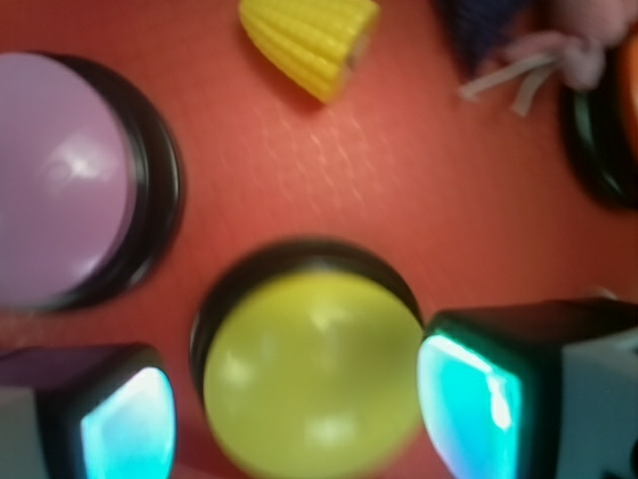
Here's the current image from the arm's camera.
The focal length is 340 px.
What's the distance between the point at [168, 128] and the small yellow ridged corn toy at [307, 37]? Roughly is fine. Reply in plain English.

Around 5 cm, point to point.

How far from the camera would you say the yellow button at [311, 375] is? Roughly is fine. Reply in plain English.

Approximately 10 cm.

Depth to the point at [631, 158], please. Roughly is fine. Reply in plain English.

12 cm.

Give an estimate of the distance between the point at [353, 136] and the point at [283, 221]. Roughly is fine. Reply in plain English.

Around 4 cm, point to point.

